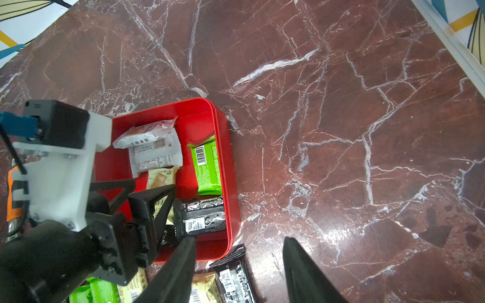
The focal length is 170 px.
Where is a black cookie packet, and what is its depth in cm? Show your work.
Location: (229, 267)
Opposite edges: (218, 280), (247, 274)
Size in the image = √((247 − 218)² + (280 − 274)²) = 30 px
Actual size ≈ 4.2 cm
Distance from the camera = focal length × actual size / size in the image = 170 × 4.2 / 30 = 23.8 cm
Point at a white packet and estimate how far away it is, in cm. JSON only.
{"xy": [159, 154], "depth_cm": 26.7}
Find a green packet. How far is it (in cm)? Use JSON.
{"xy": [204, 157], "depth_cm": 25.1}
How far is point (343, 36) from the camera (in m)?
0.238
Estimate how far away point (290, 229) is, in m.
0.236
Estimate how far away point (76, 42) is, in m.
0.343
